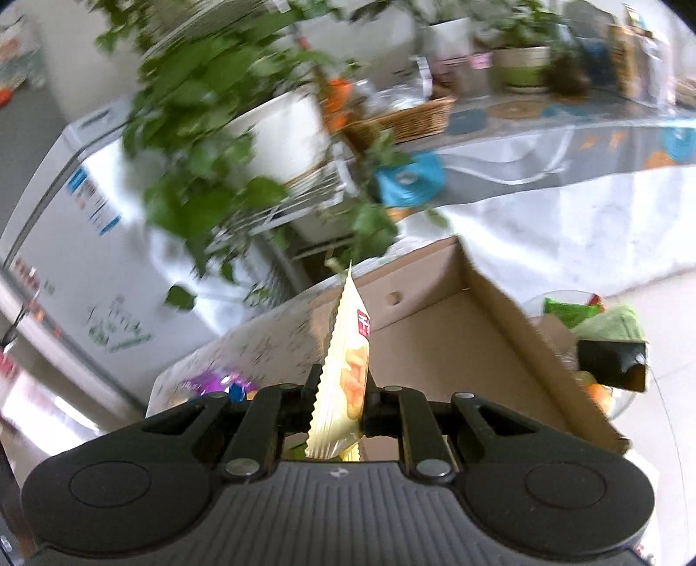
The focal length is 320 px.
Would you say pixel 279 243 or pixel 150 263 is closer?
pixel 150 263

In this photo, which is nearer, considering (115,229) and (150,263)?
(115,229)

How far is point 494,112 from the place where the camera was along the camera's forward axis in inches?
18.56

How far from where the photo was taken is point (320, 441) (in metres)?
0.08

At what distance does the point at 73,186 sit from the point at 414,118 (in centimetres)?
54.9

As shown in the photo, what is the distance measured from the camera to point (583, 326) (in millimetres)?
428

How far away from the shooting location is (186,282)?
503mm

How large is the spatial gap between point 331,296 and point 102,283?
1.466 ft

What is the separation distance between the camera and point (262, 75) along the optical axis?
310 millimetres

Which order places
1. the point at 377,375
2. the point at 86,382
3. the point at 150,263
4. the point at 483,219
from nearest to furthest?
the point at 377,375 → the point at 150,263 → the point at 483,219 → the point at 86,382

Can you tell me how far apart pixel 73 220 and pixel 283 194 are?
0.37 m

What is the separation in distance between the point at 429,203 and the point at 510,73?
398 mm

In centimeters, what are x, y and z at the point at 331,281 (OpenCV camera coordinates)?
(-1.1, -2.6, 54.9)

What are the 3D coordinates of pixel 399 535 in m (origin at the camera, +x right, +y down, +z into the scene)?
(0.009, 0.036, 0.039)

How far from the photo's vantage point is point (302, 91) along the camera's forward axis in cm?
38.8

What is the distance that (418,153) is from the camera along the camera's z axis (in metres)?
0.45

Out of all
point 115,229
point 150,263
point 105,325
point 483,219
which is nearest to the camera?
point 115,229

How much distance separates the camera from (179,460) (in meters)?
0.05

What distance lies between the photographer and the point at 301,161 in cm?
43.1

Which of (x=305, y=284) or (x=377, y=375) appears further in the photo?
(x=305, y=284)

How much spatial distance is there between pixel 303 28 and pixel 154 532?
814 millimetres

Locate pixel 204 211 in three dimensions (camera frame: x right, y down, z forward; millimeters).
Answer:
(-166, -106, 368)

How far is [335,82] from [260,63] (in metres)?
0.18
